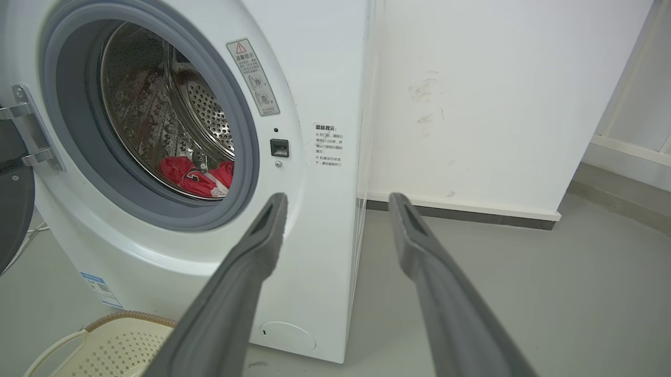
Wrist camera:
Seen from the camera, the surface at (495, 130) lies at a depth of 78.2 cm.
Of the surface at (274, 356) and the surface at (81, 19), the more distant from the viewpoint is the surface at (274, 356).
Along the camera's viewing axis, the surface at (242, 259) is 7.6 cm out.
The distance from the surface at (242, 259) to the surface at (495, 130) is 89.7 cm.
